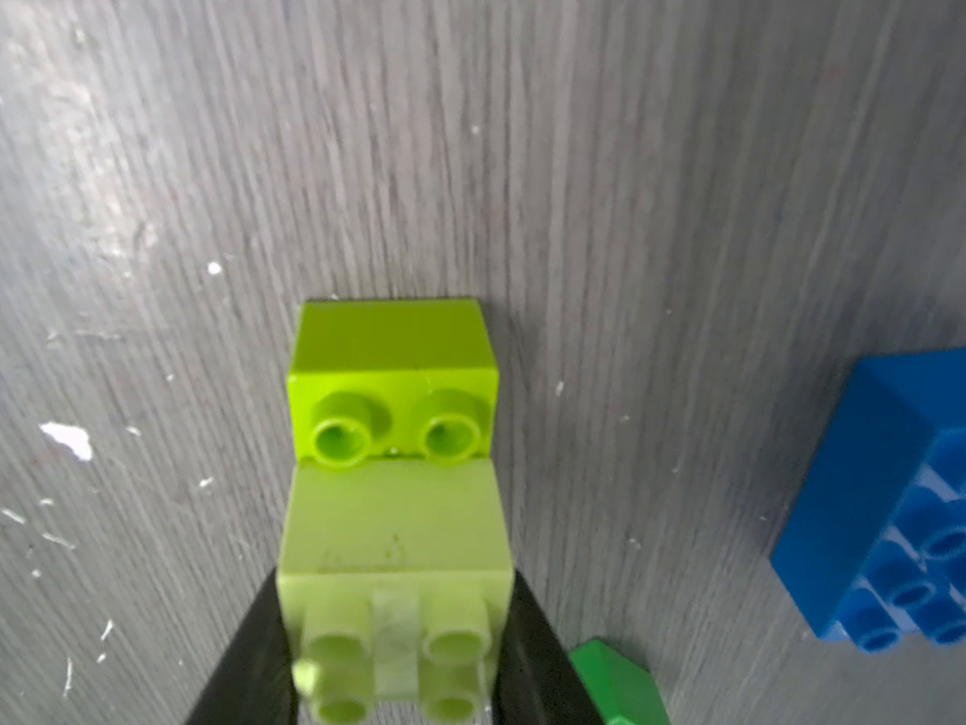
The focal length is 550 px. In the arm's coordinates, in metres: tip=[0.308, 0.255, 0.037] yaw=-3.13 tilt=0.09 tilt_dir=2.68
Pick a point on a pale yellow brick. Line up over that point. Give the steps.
Pale yellow brick: at (392, 538)
Where the gripper would land: (416, 594)
Error right in the picture ~ -0.004 m
Error up in the picture ~ 0.026 m
Picture right, in the arm's axes = (cos(yaw), sin(yaw)) = (cos(-3.13), sin(-3.13)) = (-1.000, -0.012)
Picture up, in the arm's axes = (-sin(yaw), cos(yaw)) = (0.012, -1.000)
Move = error right * picture right + error up * picture up = -0.004 * (-1.000, -0.012) + 0.026 * (0.012, -1.000) = (0.004, -0.026) m
Goal = tip + move = (0.308, 0.255) + (0.004, -0.026) = (0.312, 0.229) m
Length of the move = sqrt(0.004**2 + (-0.026)**2) = 0.026 m
Lined up to begin with (within 0.02 m)? 0.026 >= 0.02, so no
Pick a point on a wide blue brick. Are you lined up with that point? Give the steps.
Wide blue brick: at (942, 490)
Where the gripper would land: (416, 594)
Error right in the picture ~ 0.097 m
Error up in the picture ~ 0.011 m
Picture right, in the arm's axes = (cos(yaw), sin(yaw)) = (cos(-3.13), sin(-3.13)) = (-1.000, -0.012)
Picture up, in the arm's axes = (-sin(yaw), cos(yaw)) = (0.012, -1.000)
Move = error right * picture right + error up * picture up = 0.097 * (-1.000, -0.012) + 0.011 * (0.012, -1.000) = (-0.097, -0.012) m
Goal = tip + move = (0.308, 0.255) + (-0.097, -0.012) = (0.211, 0.243) m
Length of the move = sqrt((-0.097)**2 + (-0.012)**2) = 0.098 m
Lined up (within 0.02 m)? 0.098 >= 0.02, so no
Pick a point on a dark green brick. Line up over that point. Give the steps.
Dark green brick: at (621, 709)
Where the gripper would land: (416, 594)
Error right in the picture ~ 0.054 m
Error up in the picture ~ -0.068 m
Picture right, in the arm's axes = (cos(yaw), sin(yaw)) = (cos(-3.13), sin(-3.13)) = (-1.000, -0.012)
Picture up, in the arm's axes = (-sin(yaw), cos(yaw)) = (0.012, -1.000)
Move = error right * picture right + error up * picture up = 0.054 * (-1.000, -0.012) + (-0.068) * (0.012, -1.000) = (-0.055, 0.067) m
Goal = tip + move = (0.308, 0.255) + (-0.055, 0.067) = (0.253, 0.322) m
Length of the move = sqrt((-0.055)**2 + 0.067**2) = 0.087 m
Lined up to begin with (within 0.02 m)? 0.087 >= 0.02, so no
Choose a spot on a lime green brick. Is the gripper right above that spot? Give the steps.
Lime green brick: at (392, 352)
Where the gripper would land: (416, 594)
Error right in the picture ~ -0.004 m
Error up in the picture ~ 0.042 m
Picture right, in the arm's axes = (cos(yaw), sin(yaw)) = (cos(-3.13), sin(-3.13)) = (-1.000, -0.012)
Picture up, in the arm's axes = (-sin(yaw), cos(yaw)) = (0.012, -1.000)
Move = error right * picture right + error up * picture up = -0.004 * (-1.000, -0.012) + 0.042 * (0.012, -1.000) = (0.005, -0.042) m
Goal = tip + move = (0.308, 0.255) + (0.005, -0.042) = (0.313, 0.213) m
Length of the move = sqrt(0.005**2 + (-0.042)**2) = 0.042 m
Lined up (within 0.02 m)? 0.042 >= 0.02, so no
